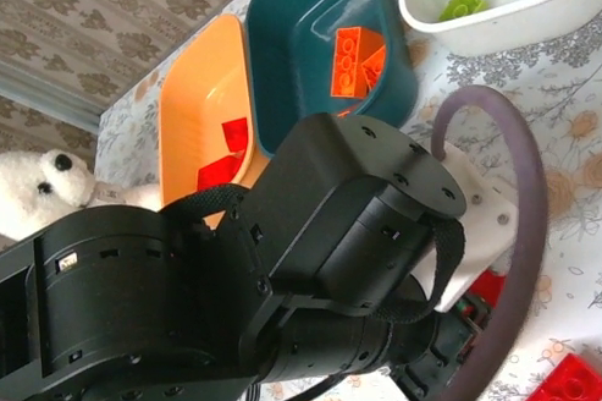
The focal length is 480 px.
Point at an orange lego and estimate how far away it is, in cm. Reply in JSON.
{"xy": [358, 44], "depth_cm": 45.2}
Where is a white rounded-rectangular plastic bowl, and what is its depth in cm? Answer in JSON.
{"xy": [531, 10], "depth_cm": 32.5}
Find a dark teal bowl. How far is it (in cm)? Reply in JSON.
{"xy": [296, 16], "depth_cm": 55.3}
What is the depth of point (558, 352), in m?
0.322
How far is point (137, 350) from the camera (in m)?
0.143
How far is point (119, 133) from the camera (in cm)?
83.5
